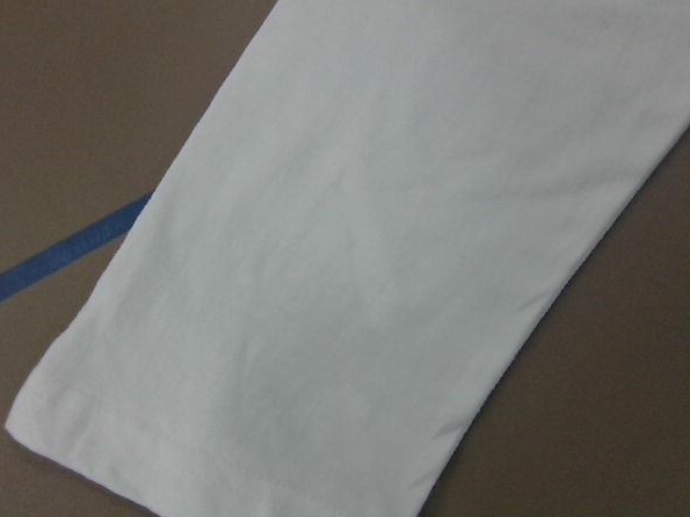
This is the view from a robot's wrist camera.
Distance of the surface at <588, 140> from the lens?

Depth: 20.1 cm.

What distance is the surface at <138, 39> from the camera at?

The camera is 22.1 cm from the surface at <138, 39>.

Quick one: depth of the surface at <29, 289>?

About 19.0 cm from the camera.

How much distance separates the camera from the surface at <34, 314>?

The surface at <34, 314> sits about 18.7 cm away.

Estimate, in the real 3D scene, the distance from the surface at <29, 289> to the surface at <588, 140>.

About 21.0 cm, straight-line.

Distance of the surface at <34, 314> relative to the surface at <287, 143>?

The distance is about 10.9 cm.

